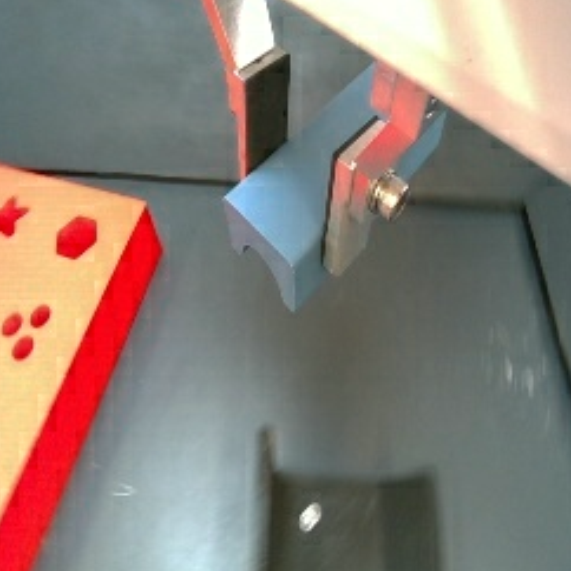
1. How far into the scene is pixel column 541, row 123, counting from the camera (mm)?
62 millimeters
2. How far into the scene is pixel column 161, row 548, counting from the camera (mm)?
244 millimeters
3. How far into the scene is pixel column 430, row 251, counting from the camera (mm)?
345 millimeters
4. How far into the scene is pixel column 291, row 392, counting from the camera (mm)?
290 millimeters
